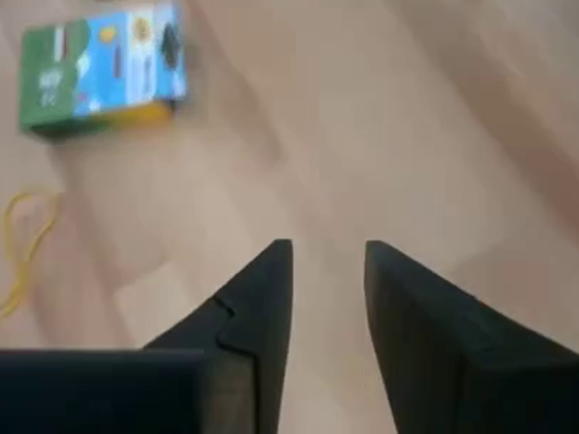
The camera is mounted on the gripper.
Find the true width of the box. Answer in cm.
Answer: 7.7 cm.
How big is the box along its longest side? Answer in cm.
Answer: 11.2 cm.
